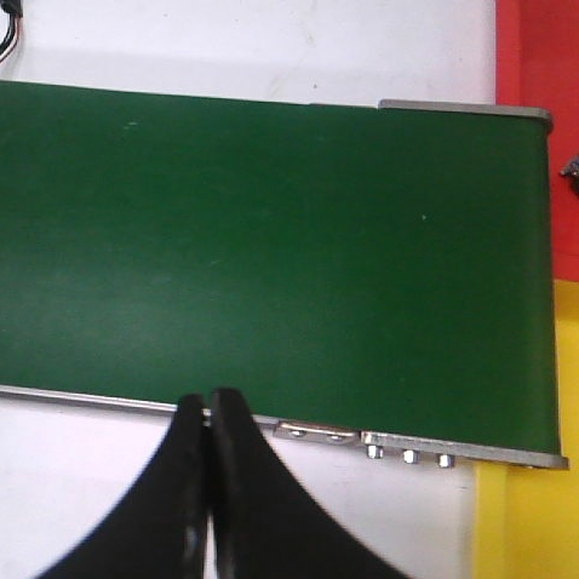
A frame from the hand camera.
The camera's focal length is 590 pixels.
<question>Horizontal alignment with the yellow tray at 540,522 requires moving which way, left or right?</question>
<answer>I'm going with right.</answer>
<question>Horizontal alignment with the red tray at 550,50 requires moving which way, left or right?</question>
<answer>I'm going with right.</answer>
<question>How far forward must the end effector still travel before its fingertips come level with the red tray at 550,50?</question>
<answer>Still 0.297m.</answer>
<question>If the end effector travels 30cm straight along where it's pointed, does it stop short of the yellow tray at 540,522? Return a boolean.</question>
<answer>false</answer>
